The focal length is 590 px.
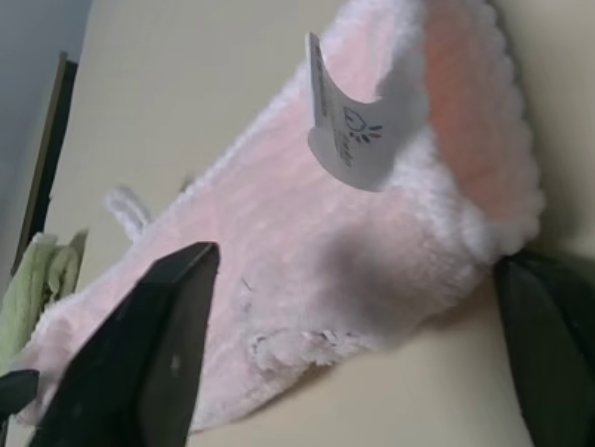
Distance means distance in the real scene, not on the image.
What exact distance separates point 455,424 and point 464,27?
0.096 m

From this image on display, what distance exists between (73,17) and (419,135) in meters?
1.747

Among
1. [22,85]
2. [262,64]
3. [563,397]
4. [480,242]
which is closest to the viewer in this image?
[563,397]

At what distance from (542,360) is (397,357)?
0.201 ft

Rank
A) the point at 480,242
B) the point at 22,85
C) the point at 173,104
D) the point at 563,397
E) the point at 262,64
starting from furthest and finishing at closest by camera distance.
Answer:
the point at 22,85
the point at 173,104
the point at 262,64
the point at 480,242
the point at 563,397

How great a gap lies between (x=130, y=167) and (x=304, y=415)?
339 millimetres

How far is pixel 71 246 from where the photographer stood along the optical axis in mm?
618

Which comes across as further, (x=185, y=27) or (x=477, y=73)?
(x=185, y=27)

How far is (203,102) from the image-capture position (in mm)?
351

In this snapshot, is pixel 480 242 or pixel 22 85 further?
pixel 22 85

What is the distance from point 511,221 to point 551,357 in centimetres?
3.3

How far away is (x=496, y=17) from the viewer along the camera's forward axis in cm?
14.6

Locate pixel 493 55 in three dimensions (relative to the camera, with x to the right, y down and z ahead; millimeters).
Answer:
(47, -40, 139)

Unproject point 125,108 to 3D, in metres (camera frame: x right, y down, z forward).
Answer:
(-0.168, -0.112, 0.566)

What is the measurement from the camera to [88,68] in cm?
90.8

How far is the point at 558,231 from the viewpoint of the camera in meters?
0.123

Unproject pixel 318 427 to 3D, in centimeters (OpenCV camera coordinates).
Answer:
(0.7, 6.2, 18.0)

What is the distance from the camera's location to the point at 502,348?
131 millimetres

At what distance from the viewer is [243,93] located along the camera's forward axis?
0.298 metres

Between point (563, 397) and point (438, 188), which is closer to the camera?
point (563, 397)

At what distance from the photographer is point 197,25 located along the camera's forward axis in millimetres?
408

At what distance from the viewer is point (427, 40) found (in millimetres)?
147

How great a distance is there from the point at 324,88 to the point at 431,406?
0.081 meters
